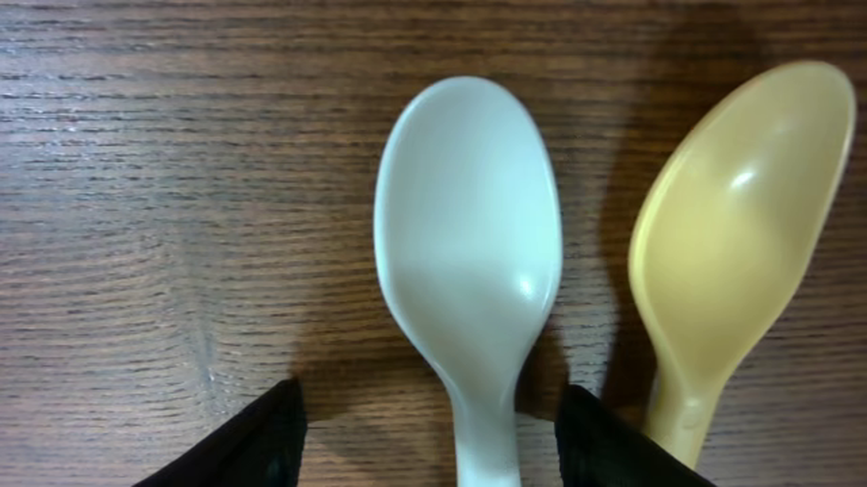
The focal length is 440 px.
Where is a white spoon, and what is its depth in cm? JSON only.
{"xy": [468, 238], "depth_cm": 8.0}
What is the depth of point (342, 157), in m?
0.082
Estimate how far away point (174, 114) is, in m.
0.079
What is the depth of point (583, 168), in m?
0.084
